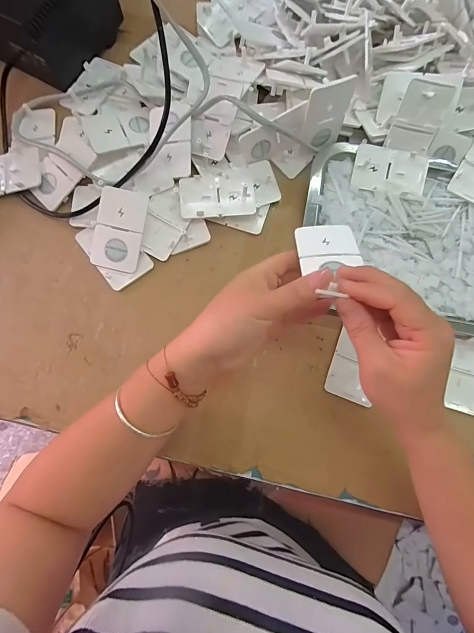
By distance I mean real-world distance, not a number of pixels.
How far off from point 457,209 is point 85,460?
480 mm

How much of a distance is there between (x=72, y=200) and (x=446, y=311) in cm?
45.0

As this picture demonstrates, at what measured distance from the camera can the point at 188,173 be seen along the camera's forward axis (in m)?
0.366

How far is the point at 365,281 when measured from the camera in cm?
23.1

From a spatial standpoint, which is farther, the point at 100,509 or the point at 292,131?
the point at 292,131

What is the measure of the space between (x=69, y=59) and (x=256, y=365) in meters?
0.445

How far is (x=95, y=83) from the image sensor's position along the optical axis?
1.338 ft

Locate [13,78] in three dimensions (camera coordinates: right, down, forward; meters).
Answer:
(-0.290, -0.308, 0.406)

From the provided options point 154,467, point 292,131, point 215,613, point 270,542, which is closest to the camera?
point 215,613

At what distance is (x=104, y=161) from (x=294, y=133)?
224mm

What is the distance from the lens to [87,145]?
1.219ft

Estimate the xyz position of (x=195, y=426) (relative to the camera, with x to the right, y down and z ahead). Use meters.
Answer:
(-0.042, 0.113, 0.321)

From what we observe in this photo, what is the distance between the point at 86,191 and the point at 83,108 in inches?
5.26

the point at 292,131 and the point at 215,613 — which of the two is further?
the point at 292,131

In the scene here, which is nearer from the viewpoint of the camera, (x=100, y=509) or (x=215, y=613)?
(x=215, y=613)

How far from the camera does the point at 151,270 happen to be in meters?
0.357

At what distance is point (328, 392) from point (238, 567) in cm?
17.6

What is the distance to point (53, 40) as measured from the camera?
36.7 cm

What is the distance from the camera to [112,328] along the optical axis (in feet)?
1.117

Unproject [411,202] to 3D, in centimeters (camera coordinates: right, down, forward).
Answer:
(21.0, -13.7, 37.6)

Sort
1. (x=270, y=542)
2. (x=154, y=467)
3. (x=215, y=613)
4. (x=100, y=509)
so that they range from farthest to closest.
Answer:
1. (x=154, y=467)
2. (x=270, y=542)
3. (x=100, y=509)
4. (x=215, y=613)

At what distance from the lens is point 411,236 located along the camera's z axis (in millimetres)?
376

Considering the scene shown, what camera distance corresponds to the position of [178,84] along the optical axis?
1.319ft
